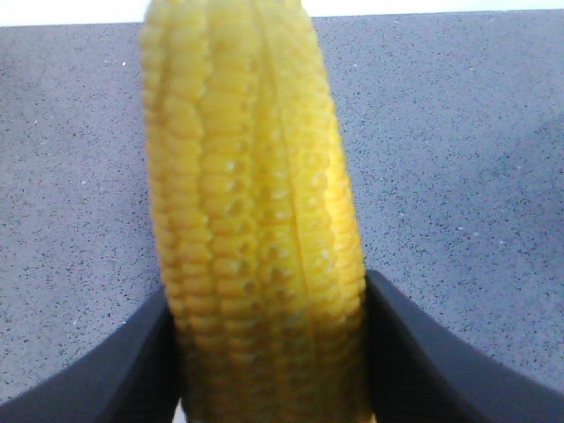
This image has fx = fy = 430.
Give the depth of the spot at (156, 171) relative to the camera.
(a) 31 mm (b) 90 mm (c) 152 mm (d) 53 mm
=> (b) 90 mm
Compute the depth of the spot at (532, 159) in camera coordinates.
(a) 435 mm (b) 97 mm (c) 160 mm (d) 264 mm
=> (a) 435 mm
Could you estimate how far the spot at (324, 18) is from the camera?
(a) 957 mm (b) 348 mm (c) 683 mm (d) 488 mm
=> (d) 488 mm
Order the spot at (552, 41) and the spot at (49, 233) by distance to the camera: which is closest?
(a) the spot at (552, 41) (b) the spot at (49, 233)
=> (b) the spot at (49, 233)
